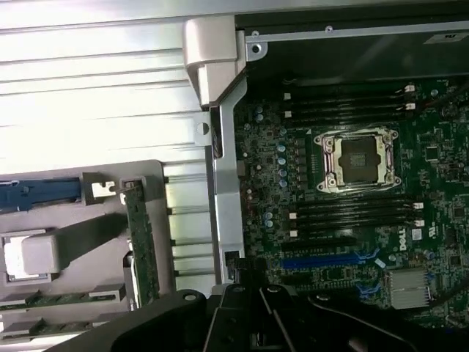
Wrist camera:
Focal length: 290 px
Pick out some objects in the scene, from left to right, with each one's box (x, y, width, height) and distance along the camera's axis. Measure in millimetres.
1. blue plastic part: [0, 178, 81, 35]; 222 mm
2. green RAM module: [0, 291, 117, 21]; 341 mm
3. green RAM module: [0, 319, 93, 24]; 334 mm
4. green RAM module: [123, 180, 36, 127]; 305 mm
5. green computer motherboard: [235, 78, 234, 250]; 346 mm
6. blue plastic part: [281, 249, 99, 20]; 346 mm
7. silver CPU processor: [314, 128, 88, 66]; 344 mm
8. blue plastic part: [356, 282, 25, 16]; 349 mm

